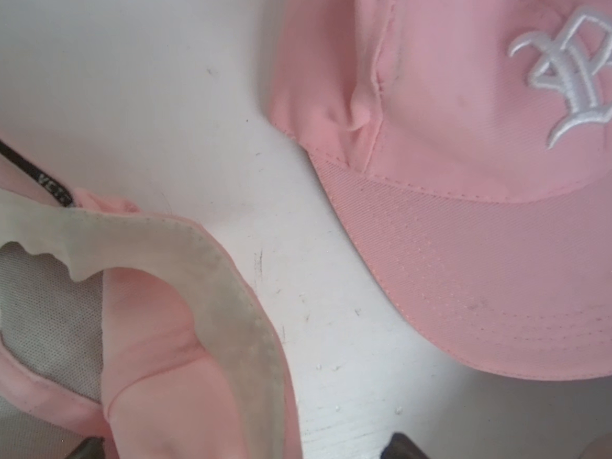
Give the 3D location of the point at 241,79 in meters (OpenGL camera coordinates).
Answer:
(-0.033, 0.069, -0.177)

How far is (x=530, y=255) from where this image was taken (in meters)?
0.167

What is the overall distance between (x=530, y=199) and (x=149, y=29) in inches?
7.23

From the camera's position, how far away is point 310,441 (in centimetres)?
17.8

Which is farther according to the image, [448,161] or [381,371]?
[381,371]

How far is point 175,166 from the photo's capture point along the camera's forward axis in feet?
0.550

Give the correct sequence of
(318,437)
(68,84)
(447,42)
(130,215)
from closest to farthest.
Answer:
(130,215) → (447,42) → (68,84) → (318,437)

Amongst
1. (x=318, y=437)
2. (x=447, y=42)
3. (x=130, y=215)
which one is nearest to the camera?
(x=130, y=215)

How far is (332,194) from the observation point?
178mm

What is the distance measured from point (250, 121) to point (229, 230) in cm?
5.2

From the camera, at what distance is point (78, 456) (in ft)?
0.237

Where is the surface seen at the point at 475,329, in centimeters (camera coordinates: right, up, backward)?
(7.8, -4.5, -17.9)

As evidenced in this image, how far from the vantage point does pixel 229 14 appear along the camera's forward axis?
0.580 feet

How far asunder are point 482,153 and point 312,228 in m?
0.077

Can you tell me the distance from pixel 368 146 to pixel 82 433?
17.5 cm

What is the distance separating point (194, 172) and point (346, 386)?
128 millimetres

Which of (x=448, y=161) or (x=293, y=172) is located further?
(x=293, y=172)

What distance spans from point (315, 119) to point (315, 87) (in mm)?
12

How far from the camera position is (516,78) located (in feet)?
0.475

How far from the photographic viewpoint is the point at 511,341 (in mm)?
177

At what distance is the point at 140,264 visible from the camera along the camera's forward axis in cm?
12.0

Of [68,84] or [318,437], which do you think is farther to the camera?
[318,437]

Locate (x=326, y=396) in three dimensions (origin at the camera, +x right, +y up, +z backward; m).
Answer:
(0.010, -0.081, -0.181)
